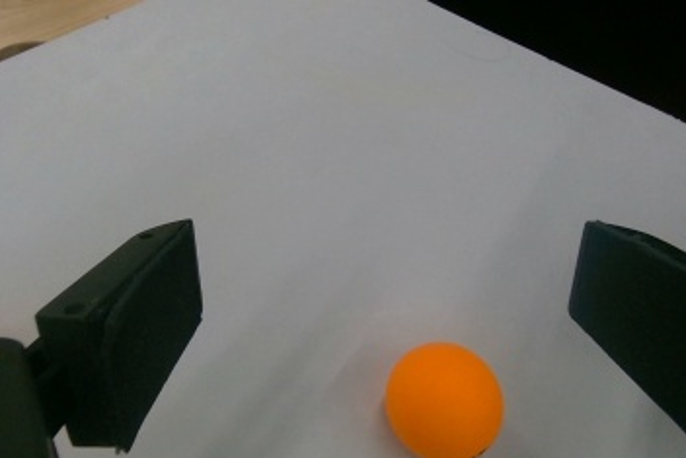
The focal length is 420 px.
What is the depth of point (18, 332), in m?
0.16
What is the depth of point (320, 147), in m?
0.24
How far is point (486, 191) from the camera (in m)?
0.24
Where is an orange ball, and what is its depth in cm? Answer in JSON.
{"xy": [445, 402], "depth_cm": 13.3}
